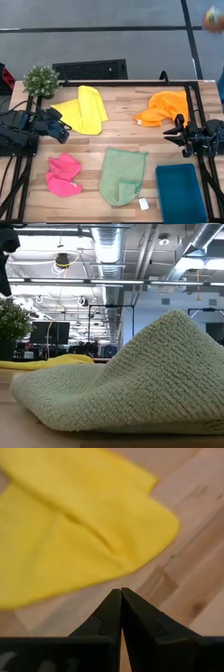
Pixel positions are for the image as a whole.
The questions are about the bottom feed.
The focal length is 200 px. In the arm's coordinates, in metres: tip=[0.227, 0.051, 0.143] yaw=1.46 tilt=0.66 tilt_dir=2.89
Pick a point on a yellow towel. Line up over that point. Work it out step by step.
Yellow towel: pixel (61, 535)
Where the gripper would land: (96, 613)
Error right in the picture ≈ -0.049 m
Error up in the picture ≈ 0.102 m
Picture right, in the arm's axes = (cos(yaw), sin(yaw)) = (cos(1.46), sin(1.46)) = (0.111, 0.994)
Picture up, in the arm's axes = (-sin(yaw), cos(yaw)) = (-0.994, 0.111)
Move = error right · picture right + error up · picture up = -0.049 · (0.111, 0.994) + 0.102 · (-0.994, 0.111) = (-0.107, -0.037) m
New position = tip + move = (0.227, 0.051) + (-0.107, -0.037) = (0.120, 0.014) m
Length of the move = √((-0.107)² + (-0.037)²) = 0.113 m
Lined up to begin with (within 0.02 m)? 0.113 ≥ 0.02, so no
